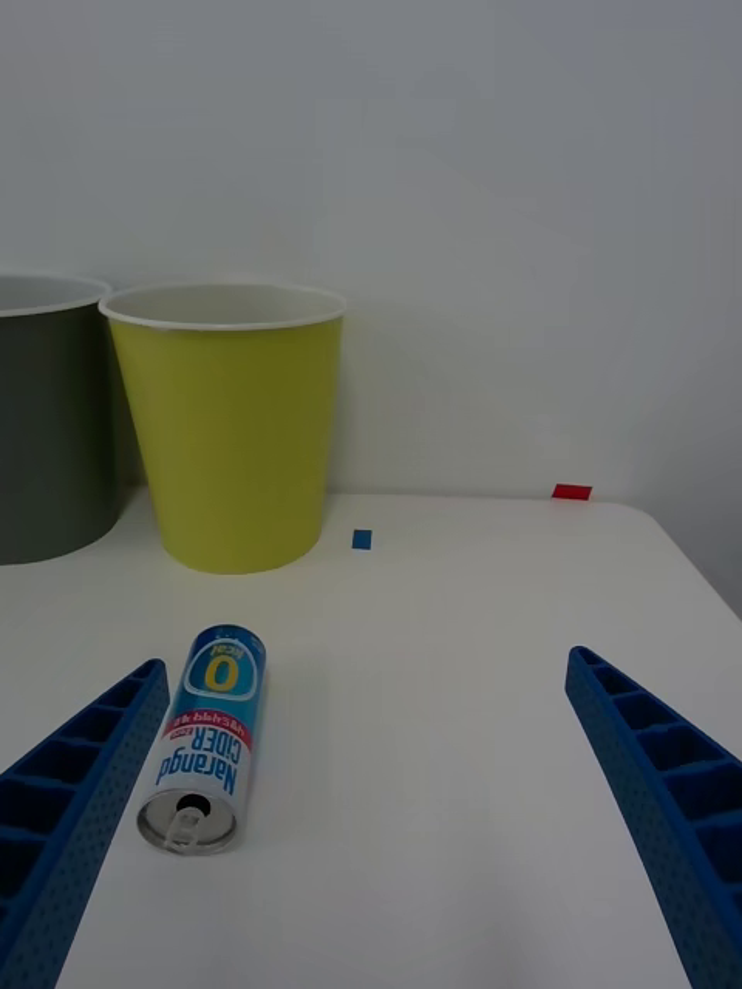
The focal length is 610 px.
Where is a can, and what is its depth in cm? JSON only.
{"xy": [197, 788], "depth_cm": 30.3}
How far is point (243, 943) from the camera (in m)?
0.286
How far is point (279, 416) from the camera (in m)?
0.487
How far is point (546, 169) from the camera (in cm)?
55.4
